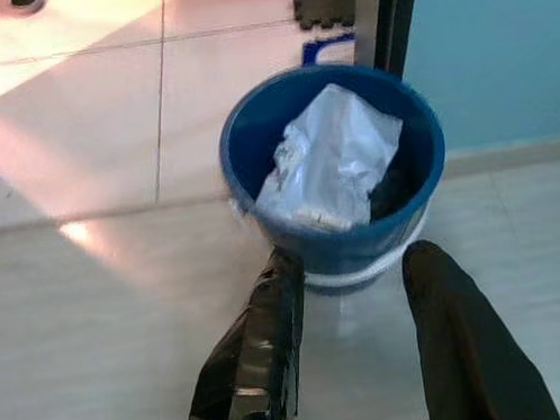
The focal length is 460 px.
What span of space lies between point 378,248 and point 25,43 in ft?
3.527

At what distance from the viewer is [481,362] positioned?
0.210 feet

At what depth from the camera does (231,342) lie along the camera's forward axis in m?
0.071

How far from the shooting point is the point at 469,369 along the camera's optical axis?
64 millimetres

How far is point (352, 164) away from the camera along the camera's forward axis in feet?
2.087

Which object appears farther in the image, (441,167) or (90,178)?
(90,178)

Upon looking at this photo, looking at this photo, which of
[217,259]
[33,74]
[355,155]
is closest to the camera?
[355,155]

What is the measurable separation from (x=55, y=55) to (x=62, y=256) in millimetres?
551

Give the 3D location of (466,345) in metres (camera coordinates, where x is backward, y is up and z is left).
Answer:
(-0.068, -0.021, -0.028)

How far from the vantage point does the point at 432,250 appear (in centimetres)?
9.4

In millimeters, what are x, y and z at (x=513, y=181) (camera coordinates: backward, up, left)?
(-845, 52, -441)

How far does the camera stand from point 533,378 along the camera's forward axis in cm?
6.3

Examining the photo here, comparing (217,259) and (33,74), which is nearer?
(217,259)

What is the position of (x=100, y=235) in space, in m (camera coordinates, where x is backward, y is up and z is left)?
(-0.881, -0.050, 0.333)

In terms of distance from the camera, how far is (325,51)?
105.9cm

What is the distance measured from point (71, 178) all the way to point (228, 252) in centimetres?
37.3

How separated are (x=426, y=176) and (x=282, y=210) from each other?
0.674 ft

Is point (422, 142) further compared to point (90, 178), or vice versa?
point (90, 178)

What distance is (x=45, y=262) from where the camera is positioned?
86.8 cm

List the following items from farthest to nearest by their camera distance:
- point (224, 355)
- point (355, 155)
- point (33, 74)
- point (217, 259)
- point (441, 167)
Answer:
point (33, 74)
point (217, 259)
point (355, 155)
point (441, 167)
point (224, 355)

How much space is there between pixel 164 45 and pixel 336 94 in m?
0.640

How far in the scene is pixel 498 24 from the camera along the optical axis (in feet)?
1.919

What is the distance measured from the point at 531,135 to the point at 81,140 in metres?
0.887
